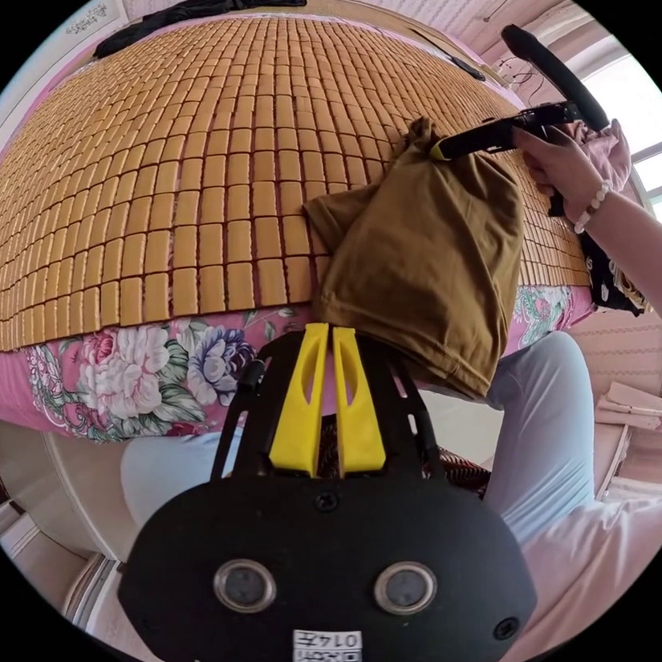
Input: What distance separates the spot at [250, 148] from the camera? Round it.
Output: 19 cm or so.
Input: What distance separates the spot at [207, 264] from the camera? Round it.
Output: 18 cm or so.
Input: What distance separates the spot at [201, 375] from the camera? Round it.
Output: 17 cm or so.
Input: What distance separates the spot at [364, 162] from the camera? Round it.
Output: 22 cm or so.
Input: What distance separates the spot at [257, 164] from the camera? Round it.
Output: 19 cm or so.
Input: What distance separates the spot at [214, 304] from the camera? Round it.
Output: 17 cm or so.
